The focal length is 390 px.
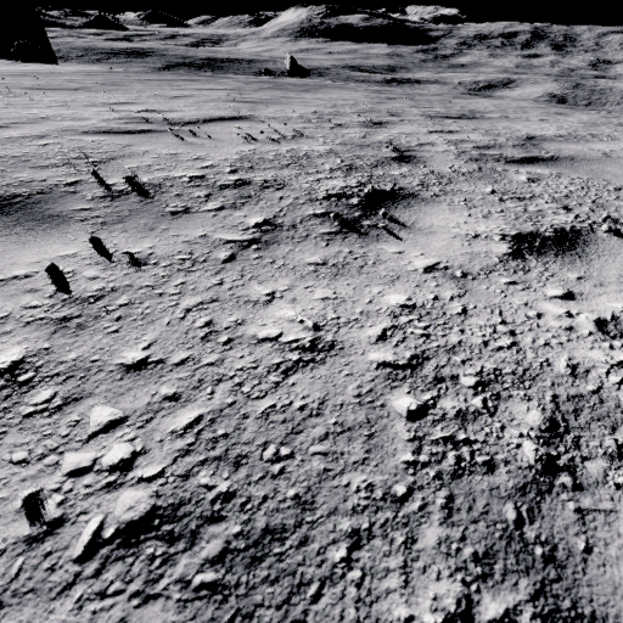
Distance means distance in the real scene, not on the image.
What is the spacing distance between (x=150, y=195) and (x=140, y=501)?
84.2 inches

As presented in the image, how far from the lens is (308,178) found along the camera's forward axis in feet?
9.62

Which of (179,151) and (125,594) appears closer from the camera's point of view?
(125,594)

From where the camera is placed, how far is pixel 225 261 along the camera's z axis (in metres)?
1.72

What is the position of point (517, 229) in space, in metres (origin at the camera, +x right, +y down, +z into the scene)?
(1.15, -0.45, 2.12)

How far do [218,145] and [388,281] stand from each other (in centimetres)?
292

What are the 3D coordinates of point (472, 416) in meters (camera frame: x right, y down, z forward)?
(0.41, 0.27, 0.95)

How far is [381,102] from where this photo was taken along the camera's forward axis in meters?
9.41

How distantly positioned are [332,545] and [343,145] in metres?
4.05

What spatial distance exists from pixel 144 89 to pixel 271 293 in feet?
31.5

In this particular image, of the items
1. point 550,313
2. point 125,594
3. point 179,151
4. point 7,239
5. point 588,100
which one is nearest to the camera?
point 125,594

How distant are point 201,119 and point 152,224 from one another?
396 cm

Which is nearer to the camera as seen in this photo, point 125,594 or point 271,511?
point 125,594

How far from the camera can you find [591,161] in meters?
3.87

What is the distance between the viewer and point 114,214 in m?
2.19

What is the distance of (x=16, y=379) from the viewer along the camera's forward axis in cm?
107

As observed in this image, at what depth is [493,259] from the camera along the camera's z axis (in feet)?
5.81

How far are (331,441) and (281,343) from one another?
40cm

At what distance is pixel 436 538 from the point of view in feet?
2.28

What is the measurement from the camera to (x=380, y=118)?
655 cm

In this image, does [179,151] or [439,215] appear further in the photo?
[179,151]

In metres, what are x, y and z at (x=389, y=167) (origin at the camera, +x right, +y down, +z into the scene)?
(0.67, -1.21, 3.30)

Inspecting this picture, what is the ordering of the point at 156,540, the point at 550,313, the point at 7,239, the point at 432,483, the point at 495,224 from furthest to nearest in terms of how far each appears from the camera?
1. the point at 495,224
2. the point at 7,239
3. the point at 550,313
4. the point at 432,483
5. the point at 156,540
